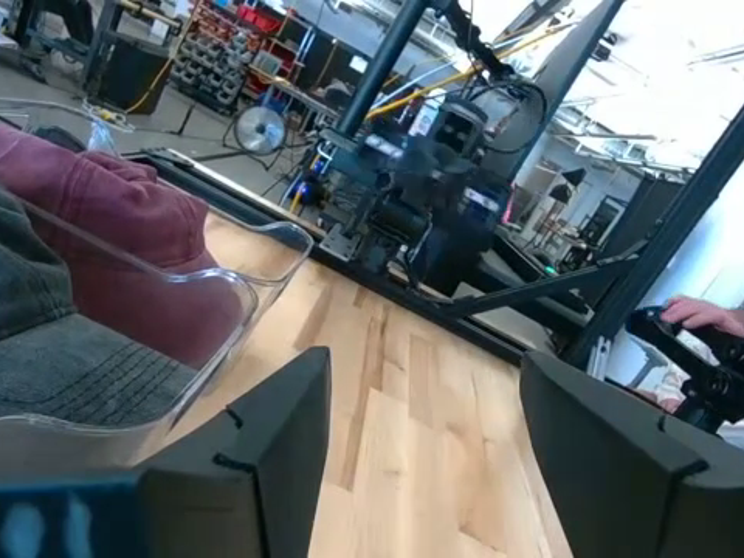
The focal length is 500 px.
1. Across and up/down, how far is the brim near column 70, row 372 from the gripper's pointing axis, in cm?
15.5 left and 6.0 down
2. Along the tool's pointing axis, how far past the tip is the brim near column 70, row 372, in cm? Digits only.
10.2
